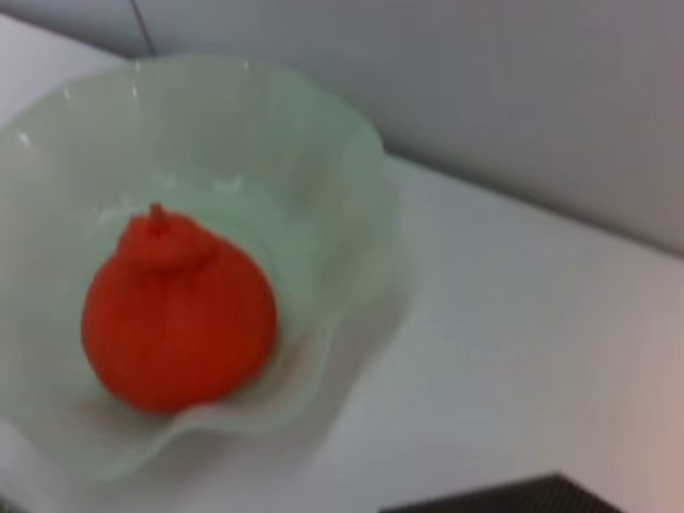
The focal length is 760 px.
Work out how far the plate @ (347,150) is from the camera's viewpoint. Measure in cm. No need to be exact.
39 centimetres.
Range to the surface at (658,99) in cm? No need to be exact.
31 centimetres.
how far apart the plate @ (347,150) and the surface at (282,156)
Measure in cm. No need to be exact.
4 centimetres.
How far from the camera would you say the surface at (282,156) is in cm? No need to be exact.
41 centimetres.
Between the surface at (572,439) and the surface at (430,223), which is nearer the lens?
The surface at (572,439).
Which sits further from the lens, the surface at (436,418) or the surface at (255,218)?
The surface at (255,218).
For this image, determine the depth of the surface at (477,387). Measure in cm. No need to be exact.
34 centimetres.
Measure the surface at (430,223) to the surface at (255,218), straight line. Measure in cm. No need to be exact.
9 centimetres.
